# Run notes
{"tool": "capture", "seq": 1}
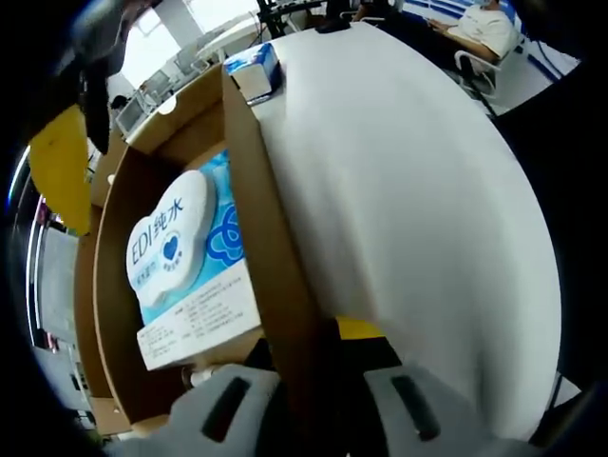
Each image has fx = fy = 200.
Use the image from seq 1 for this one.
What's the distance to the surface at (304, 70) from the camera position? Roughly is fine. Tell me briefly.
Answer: 245 millimeters, roughly.
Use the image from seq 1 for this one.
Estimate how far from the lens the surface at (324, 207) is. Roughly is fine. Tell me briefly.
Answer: Somewhere near 153 millimeters.
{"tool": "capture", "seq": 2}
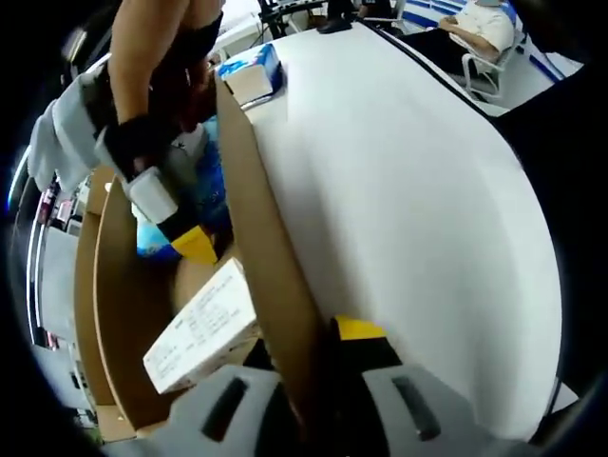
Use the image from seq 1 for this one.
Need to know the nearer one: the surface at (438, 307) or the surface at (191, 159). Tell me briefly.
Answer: The surface at (438, 307), I think.
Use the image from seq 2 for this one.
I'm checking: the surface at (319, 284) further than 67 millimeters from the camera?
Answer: yep
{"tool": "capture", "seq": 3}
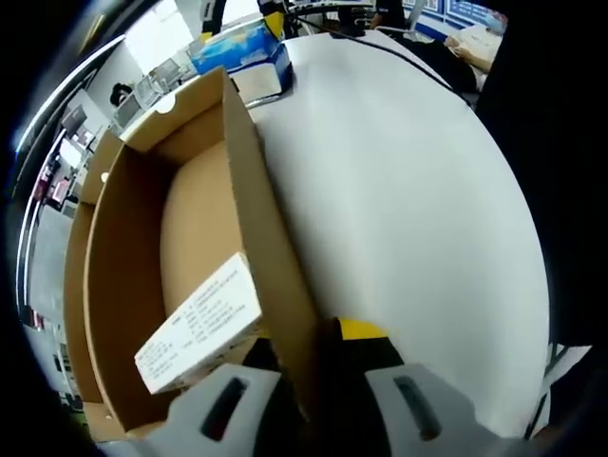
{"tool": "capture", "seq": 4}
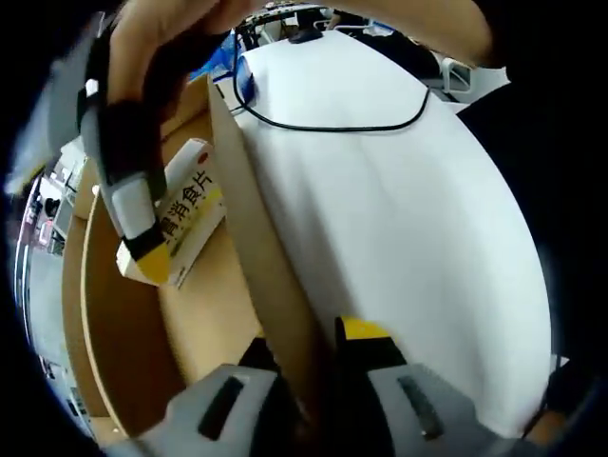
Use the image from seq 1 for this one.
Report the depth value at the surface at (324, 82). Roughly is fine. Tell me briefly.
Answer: I'd estimate 216 millimeters.
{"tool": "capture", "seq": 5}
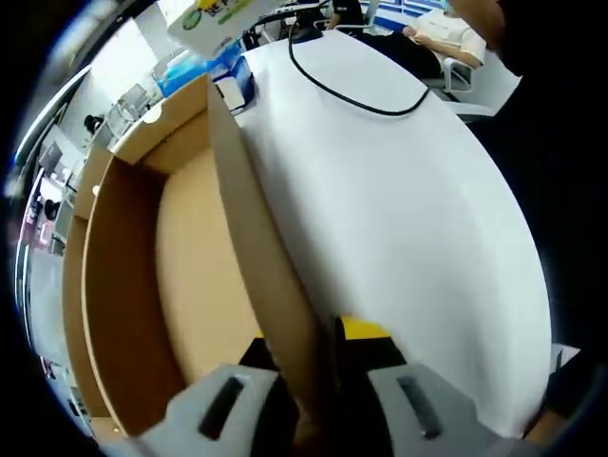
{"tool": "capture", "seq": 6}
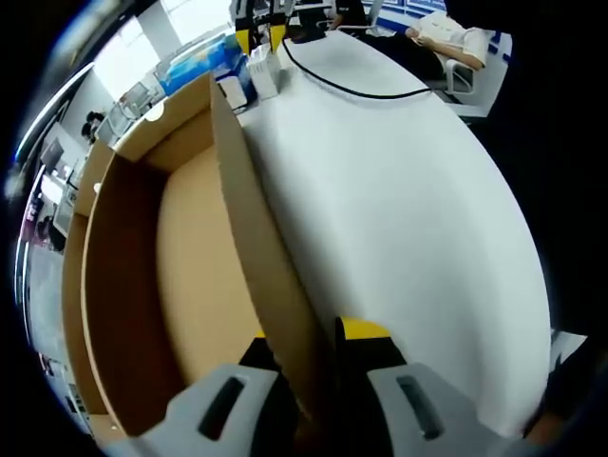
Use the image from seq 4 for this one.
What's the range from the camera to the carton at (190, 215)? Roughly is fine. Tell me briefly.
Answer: Approximately 129 millimeters.
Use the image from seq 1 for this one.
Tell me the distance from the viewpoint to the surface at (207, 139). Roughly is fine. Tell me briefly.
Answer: The surface at (207, 139) sits about 202 millimeters away.
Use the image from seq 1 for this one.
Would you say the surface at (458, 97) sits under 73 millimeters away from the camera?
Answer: nope
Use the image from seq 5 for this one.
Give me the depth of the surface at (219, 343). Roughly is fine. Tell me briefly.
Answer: About 126 millimeters.
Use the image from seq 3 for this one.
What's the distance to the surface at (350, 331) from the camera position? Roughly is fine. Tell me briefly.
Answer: Roughly 90 millimeters from the viewpoint.
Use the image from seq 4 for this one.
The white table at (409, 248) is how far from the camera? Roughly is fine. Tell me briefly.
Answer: It's roughly 136 millimeters from the lens.
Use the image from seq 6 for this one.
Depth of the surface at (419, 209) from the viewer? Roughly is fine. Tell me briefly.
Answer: It's 145 millimeters away.
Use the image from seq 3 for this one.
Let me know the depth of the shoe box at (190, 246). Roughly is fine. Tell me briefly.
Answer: 160 millimeters from the camera.
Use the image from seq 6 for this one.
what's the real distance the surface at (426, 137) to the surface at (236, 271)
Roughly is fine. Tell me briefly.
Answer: Straight line: 220 millimeters.
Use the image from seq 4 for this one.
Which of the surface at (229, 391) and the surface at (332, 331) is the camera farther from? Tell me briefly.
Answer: The surface at (332, 331) is the farther one.
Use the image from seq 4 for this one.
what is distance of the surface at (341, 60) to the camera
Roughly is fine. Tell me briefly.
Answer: It's 262 millimeters away.
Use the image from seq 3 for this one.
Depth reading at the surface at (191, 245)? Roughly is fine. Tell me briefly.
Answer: About 160 millimeters.
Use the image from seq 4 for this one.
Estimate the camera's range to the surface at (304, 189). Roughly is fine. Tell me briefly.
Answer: It's roughly 168 millimeters from the lens.
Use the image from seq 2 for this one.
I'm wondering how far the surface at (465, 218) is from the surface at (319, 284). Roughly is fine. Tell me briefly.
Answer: Close to 122 millimeters.
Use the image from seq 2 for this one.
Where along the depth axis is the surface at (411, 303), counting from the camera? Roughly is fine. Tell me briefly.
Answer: 116 millimeters.
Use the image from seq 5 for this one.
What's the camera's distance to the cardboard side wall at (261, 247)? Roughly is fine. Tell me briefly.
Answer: Depth: 101 millimeters.
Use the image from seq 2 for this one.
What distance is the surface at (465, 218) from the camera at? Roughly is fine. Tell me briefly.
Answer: It's 123 millimeters away.
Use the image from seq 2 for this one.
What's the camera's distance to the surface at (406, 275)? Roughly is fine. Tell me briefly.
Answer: Roughly 123 millimeters.
